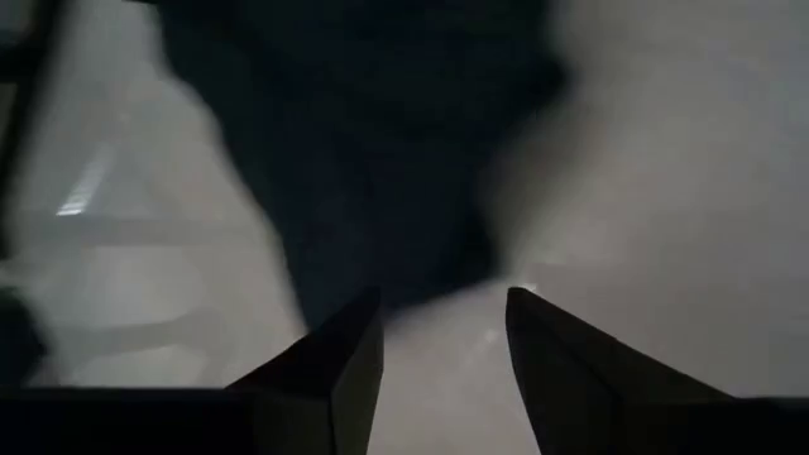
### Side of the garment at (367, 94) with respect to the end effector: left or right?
left

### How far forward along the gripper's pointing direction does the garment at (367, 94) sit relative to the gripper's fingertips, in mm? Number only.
129

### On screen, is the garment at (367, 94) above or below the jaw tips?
above

